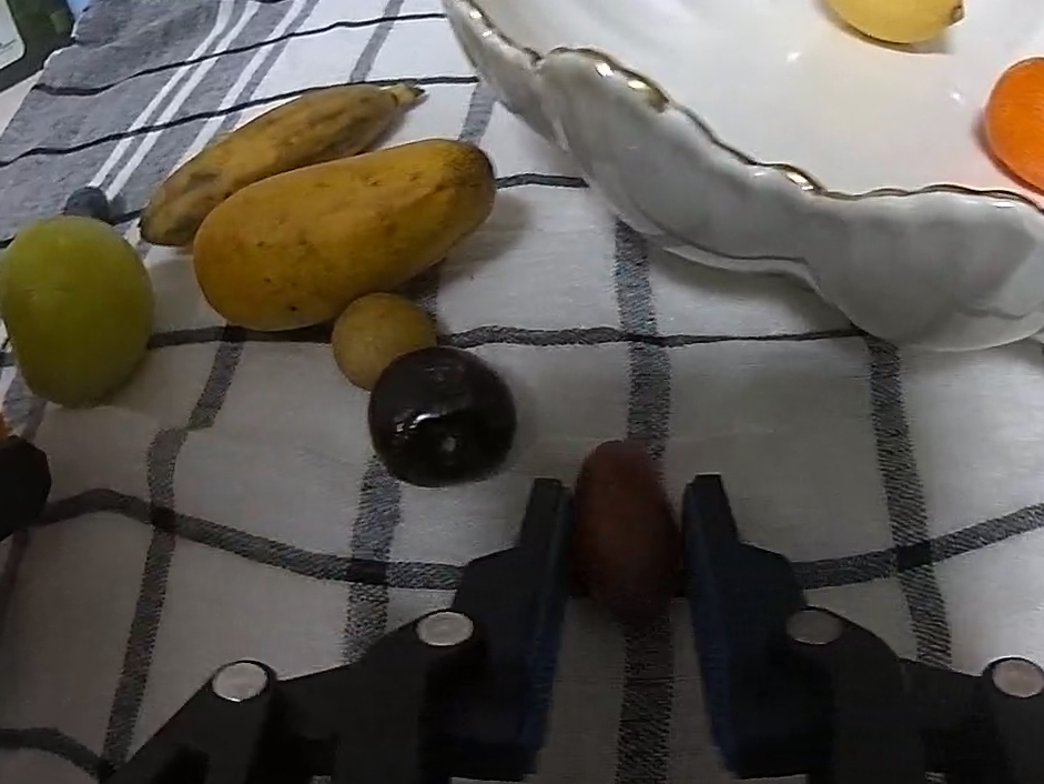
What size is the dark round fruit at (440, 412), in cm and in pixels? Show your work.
Real size ≈ 2.7 cm
Edges: (429, 347), (454, 485)
Size in the image = √((454 − 429)² + (485 − 347)²) = 140 px
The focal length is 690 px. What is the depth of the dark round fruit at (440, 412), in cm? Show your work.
Depth = focal length × real size / size in the image = 690 × 2.7 / 140 = 13.3 cm
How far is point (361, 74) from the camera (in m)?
0.25
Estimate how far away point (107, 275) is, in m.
0.13
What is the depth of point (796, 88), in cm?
22.7
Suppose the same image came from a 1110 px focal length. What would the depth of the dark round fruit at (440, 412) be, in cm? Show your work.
Depth = focal length × real size / size in the image = 1110 × 2.7 / 140 = 21.4 cm
